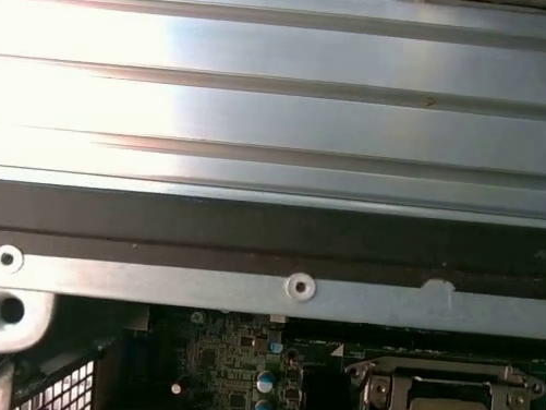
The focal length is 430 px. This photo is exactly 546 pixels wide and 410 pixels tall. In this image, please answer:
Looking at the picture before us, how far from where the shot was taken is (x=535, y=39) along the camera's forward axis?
24.5 cm

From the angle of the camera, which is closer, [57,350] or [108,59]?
[57,350]

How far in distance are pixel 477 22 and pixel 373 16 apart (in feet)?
0.199

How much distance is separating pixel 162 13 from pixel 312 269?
23.1cm

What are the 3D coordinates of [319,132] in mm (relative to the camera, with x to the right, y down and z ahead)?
(27, -41, 249)

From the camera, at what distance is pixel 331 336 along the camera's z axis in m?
0.216

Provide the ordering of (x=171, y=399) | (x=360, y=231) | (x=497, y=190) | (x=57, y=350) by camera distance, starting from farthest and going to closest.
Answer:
(x=497, y=190)
(x=171, y=399)
(x=57, y=350)
(x=360, y=231)

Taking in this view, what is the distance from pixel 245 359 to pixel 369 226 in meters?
0.168

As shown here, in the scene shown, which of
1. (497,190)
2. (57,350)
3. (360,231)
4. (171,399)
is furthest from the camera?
(497,190)

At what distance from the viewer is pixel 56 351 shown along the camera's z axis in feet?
0.381

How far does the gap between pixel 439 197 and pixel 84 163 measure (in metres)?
0.203

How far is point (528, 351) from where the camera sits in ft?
0.686

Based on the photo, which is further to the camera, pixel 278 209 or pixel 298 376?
pixel 298 376

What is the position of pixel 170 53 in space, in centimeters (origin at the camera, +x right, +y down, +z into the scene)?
(-5.8, -8.6, 25.4)

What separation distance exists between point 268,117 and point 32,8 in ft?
0.488

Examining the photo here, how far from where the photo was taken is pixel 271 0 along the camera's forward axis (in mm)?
254

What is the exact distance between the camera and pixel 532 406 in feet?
0.685

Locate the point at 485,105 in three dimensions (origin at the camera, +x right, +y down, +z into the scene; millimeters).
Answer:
(123, -58, 245)

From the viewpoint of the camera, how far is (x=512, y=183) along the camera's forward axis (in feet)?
0.789

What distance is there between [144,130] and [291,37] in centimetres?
10.0

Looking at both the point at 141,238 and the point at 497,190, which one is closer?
the point at 141,238

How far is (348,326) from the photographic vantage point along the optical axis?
0.216 metres

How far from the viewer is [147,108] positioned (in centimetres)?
25.2
